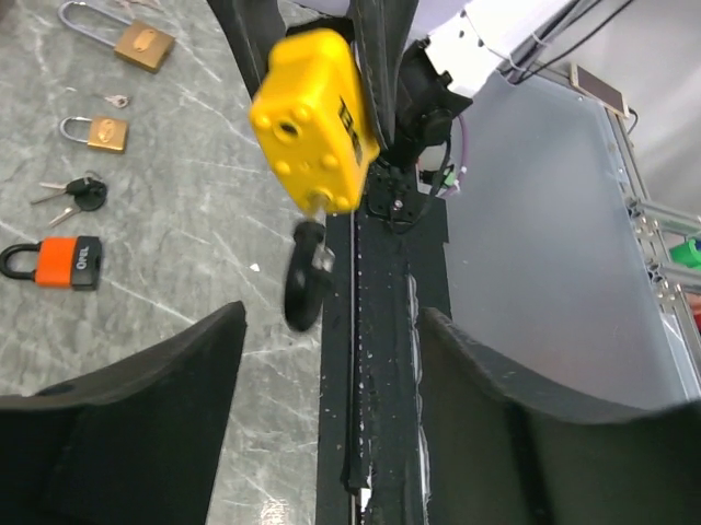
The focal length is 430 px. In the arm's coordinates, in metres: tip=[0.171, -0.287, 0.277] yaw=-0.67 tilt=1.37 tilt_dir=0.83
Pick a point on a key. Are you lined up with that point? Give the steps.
Key: pixel (303, 287)
Where the gripper would land if lowered straight down: (237, 415)
Error right in the picture ≈ -0.016 m (as if seen from straight overhead; perspective puts the point's pixel right of the landing spot)
Error up in the picture ≈ -0.002 m
Picture right, in the arm's axes = (cos(yaw), sin(yaw)) = (cos(-0.67), sin(-0.67)) = (0.784, -0.621)
Picture up, in the arm's axes = (-sin(yaw), cos(yaw)) = (0.621, 0.784)
Move = error right · picture right + error up · picture up = -0.016 · (0.784, -0.621) + (-0.002) · (0.621, 0.784) = (-0.014, 0.008) m
Goal = tip + move = (0.171, -0.287) + (-0.014, 0.008) = (0.157, -0.279) m
Distance to move = √((-0.014)² + 0.008²) = 0.016 m
Lined up (within 0.02 m)? 0.016 < 0.02, so yes
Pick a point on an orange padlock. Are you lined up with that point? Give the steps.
Orange padlock: pixel (69, 260)
Where the gripper would land if lowered straight down: (237, 415)
Error right in the picture ≈ -0.154 m
Error up in the picture ≈ 0.108 m
Picture right, in the arm's axes = (cos(yaw), sin(yaw)) = (cos(-0.67), sin(-0.67)) = (0.784, -0.621)
Picture up, in the arm's axes = (-sin(yaw), cos(yaw)) = (0.621, 0.784)
Move = error right · picture right + error up · picture up = -0.154 · (0.784, -0.621) + 0.108 · (0.621, 0.784) = (-0.054, 0.180) m
Goal = tip + move = (0.171, -0.287) + (-0.054, 0.180) = (0.117, -0.107) m
Distance to move = √((-0.054)² + 0.180²) = 0.188 m
Lined up (within 0.02 m)? 0.188 ≥ 0.02, so no
